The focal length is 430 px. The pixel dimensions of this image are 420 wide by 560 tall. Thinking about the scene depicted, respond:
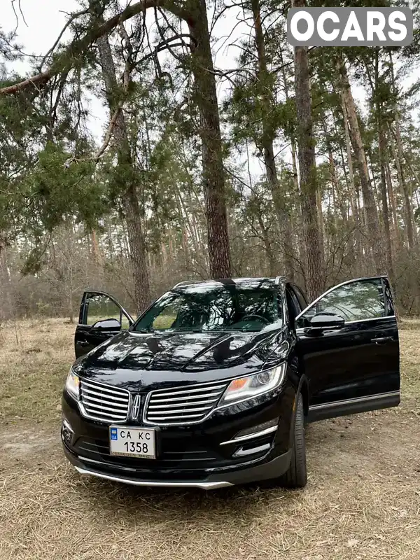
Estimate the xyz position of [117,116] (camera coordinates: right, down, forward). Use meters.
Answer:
(-1.33, -2.37, 6.27)

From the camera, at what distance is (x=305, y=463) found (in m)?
3.00

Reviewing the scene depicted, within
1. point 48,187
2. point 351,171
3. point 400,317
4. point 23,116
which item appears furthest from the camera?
point 351,171

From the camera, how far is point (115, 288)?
65.1 feet

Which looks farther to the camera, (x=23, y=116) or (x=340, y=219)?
(x=340, y=219)

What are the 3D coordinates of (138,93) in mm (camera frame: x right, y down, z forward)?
(-1033, -2713, 6297)

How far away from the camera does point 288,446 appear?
274cm

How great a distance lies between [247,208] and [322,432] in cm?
567

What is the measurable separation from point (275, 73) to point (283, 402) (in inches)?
234

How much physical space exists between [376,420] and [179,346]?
2.75 m

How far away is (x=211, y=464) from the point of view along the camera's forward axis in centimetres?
252

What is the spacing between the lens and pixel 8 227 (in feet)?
18.0

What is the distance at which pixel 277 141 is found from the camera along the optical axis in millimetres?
7945

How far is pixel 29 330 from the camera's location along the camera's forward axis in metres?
15.9

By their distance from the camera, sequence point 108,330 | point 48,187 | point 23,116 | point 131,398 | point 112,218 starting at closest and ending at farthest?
1. point 131,398
2. point 108,330
3. point 48,187
4. point 23,116
5. point 112,218

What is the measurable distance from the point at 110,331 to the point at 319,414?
2024 mm

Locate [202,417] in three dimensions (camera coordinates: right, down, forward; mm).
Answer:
(-43, 803, 2529)

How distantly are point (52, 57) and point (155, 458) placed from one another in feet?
21.3

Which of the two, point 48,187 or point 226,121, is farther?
point 226,121

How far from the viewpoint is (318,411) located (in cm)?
357

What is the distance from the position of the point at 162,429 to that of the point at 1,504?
4.68ft

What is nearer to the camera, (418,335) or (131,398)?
(131,398)

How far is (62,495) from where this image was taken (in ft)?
10.1
